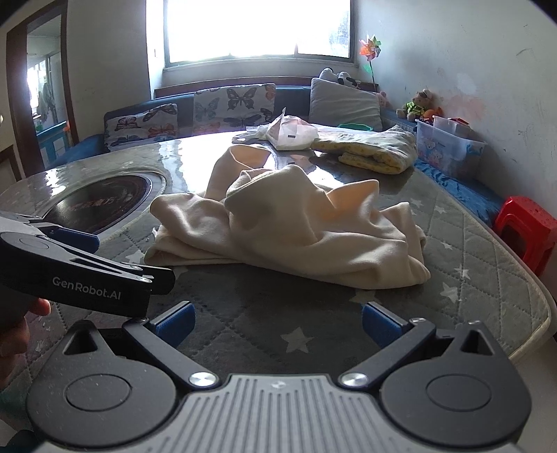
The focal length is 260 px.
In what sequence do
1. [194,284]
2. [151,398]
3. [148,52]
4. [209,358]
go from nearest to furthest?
[151,398] < [209,358] < [194,284] < [148,52]

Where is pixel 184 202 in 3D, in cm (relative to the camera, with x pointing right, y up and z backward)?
(-10.1, 4.2, -26.7)

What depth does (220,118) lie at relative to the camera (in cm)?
169.4

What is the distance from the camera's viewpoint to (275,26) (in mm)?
2074

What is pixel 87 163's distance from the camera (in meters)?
0.543

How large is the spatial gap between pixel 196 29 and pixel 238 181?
288.0 cm

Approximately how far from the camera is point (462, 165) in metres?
1.140

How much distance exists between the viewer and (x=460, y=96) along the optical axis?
1.188 metres

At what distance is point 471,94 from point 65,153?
265.1cm

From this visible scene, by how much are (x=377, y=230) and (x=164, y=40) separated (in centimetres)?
292.8

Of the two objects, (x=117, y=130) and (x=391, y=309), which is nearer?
(x=391, y=309)

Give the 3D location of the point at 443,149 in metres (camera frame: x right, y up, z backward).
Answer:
(0.952, 0.525, -1.201)

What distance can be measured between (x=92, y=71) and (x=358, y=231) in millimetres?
2431

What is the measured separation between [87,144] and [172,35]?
158.0 cm

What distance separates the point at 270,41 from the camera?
217.0 centimetres

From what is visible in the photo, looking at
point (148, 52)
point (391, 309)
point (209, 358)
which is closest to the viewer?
point (209, 358)

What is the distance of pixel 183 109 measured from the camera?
167.0cm

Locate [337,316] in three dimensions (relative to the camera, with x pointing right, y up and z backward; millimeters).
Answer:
(45, -57, -186)

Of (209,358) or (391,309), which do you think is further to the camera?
(391,309)

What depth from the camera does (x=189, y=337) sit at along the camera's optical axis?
6.71 inches

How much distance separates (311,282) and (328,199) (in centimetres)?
7.9

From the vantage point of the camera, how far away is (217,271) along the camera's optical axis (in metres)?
0.224

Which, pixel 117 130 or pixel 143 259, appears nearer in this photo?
pixel 143 259
